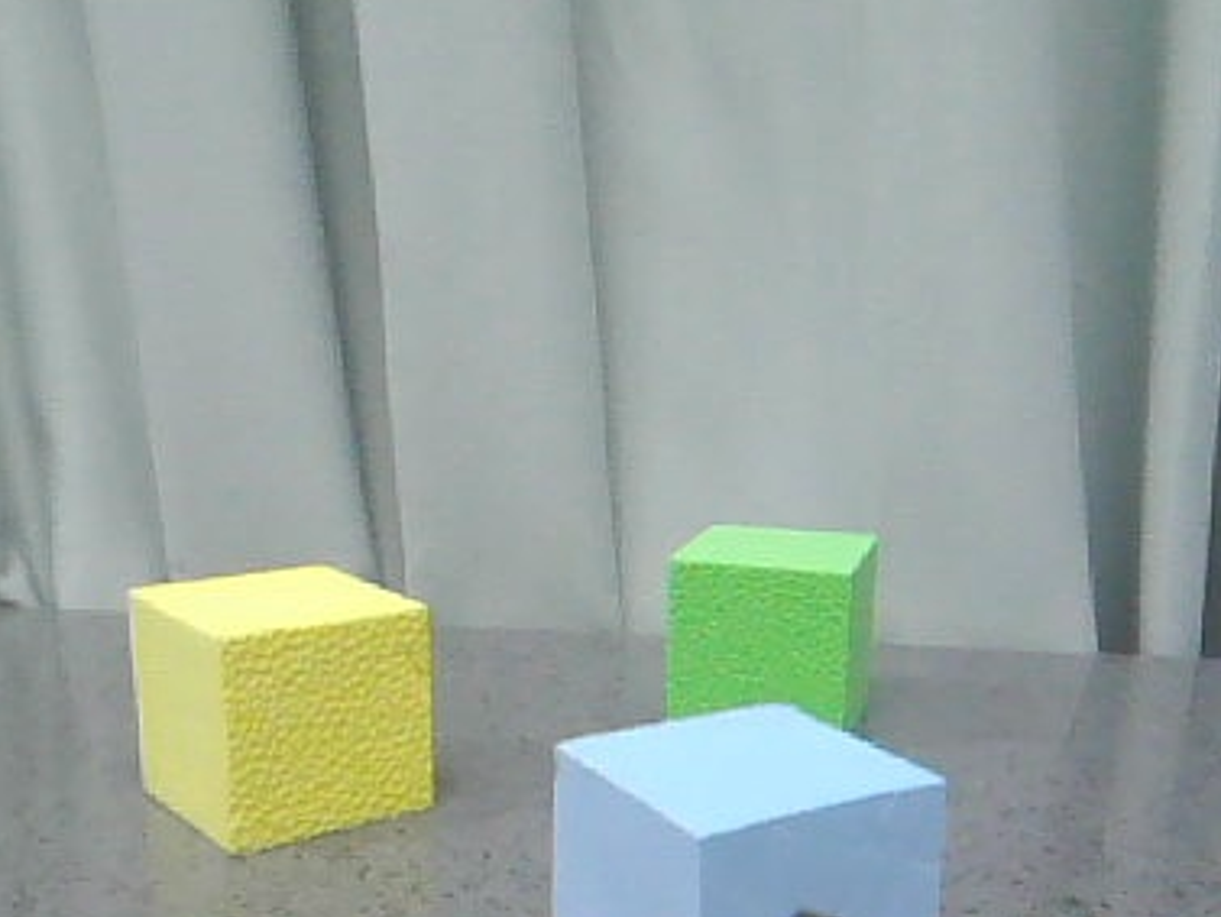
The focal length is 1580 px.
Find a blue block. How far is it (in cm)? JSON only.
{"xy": [710, 827], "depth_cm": 29.0}
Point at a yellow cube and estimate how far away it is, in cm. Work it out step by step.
Pixel: (286, 682)
Edges: (141, 719), (431, 697)
Size in pixels = sqrt((431 - 141)^2 + (719 - 697)^2) = 291 px
Real size: about 8.2 cm
Depth = focal length * real size / size in pixels = 1580 * 8.2 / 291 = 44.5 cm
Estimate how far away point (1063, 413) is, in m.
0.63
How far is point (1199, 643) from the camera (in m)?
0.67
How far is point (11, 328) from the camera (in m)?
0.64
